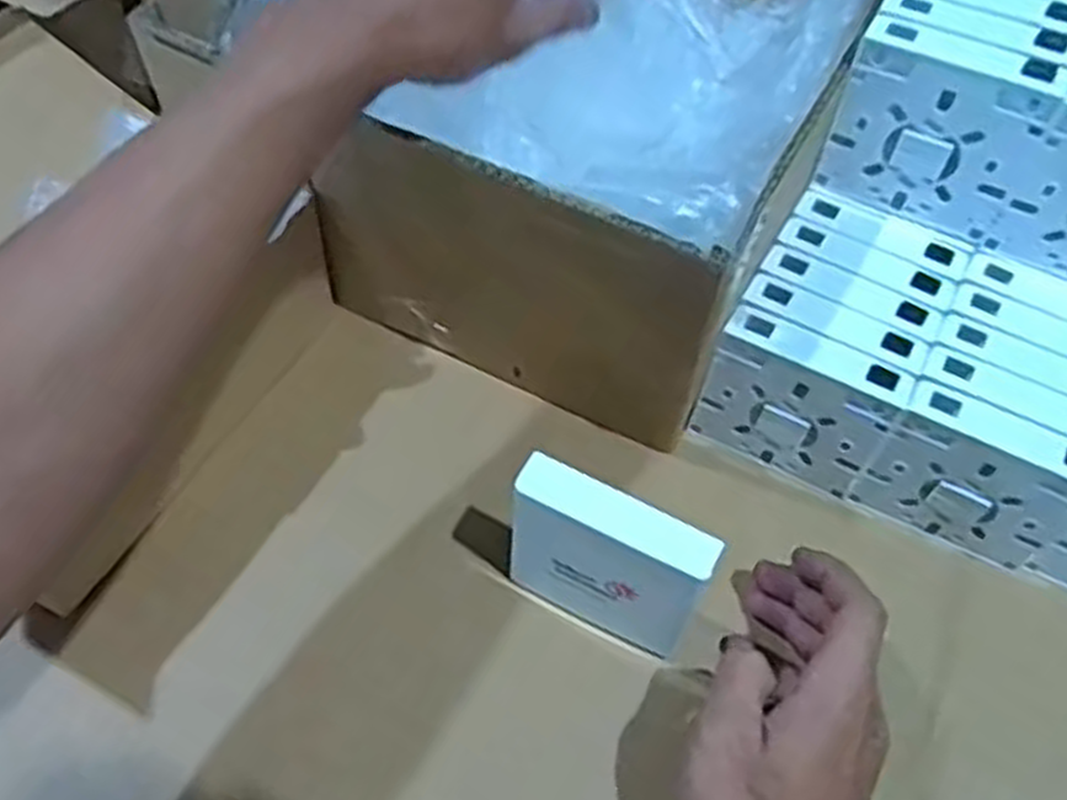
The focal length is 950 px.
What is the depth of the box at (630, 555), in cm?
41.0
